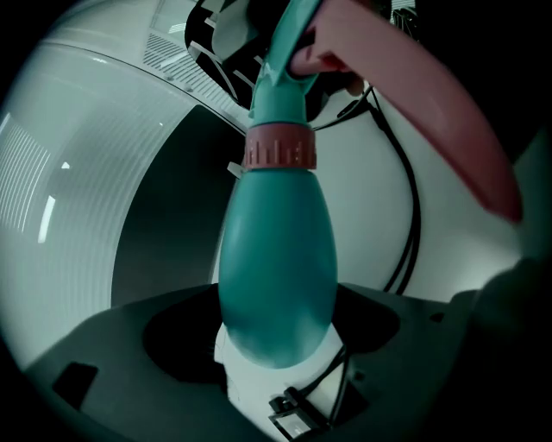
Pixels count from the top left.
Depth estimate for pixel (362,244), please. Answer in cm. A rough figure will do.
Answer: 14
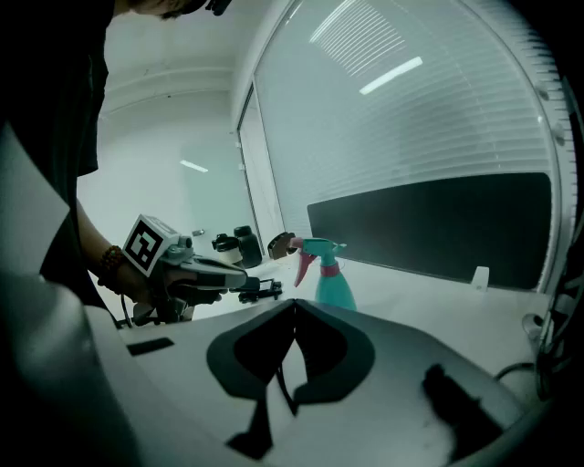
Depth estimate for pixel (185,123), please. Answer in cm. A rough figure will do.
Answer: 152
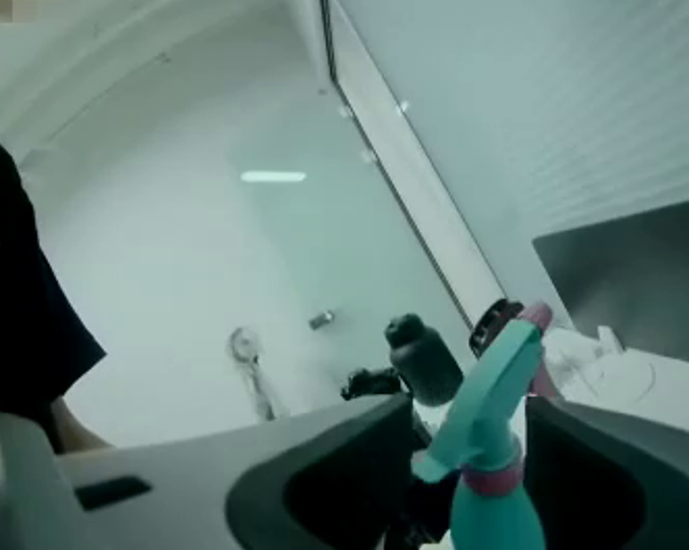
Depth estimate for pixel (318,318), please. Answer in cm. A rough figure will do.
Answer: 227
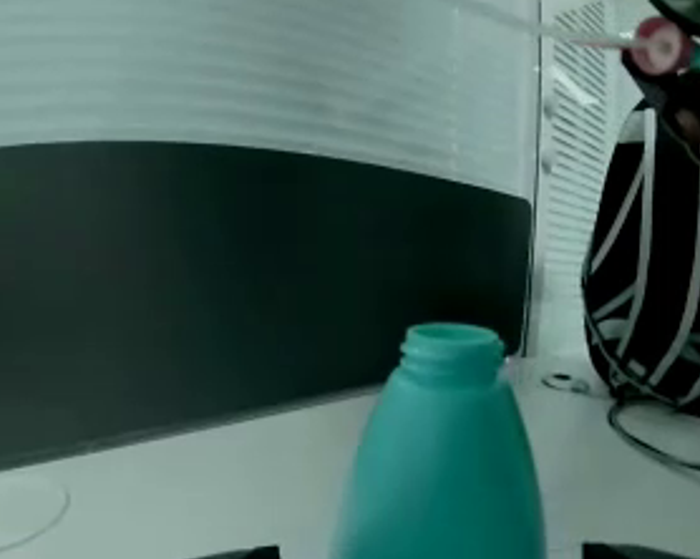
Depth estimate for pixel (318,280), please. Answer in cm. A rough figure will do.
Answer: 38
